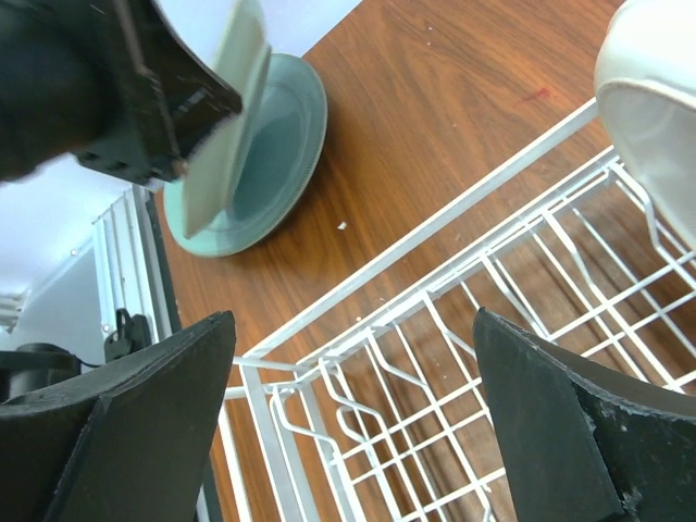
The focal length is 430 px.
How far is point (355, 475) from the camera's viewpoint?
1.052 feet

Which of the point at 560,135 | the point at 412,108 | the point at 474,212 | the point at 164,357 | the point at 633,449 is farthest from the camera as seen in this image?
the point at 412,108

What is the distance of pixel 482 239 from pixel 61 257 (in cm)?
63.2

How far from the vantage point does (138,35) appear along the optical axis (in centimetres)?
17.0

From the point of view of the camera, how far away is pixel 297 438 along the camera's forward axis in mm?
354

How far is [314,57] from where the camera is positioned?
1.541 feet

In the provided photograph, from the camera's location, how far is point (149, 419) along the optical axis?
8.9 cm

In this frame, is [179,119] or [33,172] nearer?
[33,172]

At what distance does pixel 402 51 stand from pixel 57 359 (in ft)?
1.370

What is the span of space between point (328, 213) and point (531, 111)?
19.0cm

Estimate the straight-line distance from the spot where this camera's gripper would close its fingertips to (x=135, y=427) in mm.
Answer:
80

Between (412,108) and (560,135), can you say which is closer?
(560,135)

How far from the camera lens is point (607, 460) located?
0.070 m

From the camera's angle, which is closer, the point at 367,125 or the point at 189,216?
the point at 189,216

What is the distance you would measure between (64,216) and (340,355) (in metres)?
0.511

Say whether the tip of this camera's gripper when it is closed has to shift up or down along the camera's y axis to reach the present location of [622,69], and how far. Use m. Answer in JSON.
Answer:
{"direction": "up", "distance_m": 0.071}

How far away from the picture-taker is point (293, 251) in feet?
1.348

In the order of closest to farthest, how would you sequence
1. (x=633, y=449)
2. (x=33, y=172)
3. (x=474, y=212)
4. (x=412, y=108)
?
1. (x=633, y=449)
2. (x=33, y=172)
3. (x=474, y=212)
4. (x=412, y=108)

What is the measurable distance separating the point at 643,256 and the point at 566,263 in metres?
0.044

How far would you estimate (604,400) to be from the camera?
71mm

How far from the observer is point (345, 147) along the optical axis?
0.412 m

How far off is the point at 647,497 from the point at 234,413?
1.250 ft

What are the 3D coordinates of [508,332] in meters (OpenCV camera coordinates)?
(0.041, 0.018, 0.117)

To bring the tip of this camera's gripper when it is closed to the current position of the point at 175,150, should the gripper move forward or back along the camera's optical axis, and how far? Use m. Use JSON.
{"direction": "forward", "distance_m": 0.050}

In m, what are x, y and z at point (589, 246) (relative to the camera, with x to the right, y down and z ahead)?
(0.153, -0.014, 0.279)

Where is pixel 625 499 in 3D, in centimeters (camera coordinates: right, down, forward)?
(4.3, 3.7, 6.8)

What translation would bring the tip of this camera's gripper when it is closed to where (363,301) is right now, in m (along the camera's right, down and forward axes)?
(0.007, 0.010, 0.207)
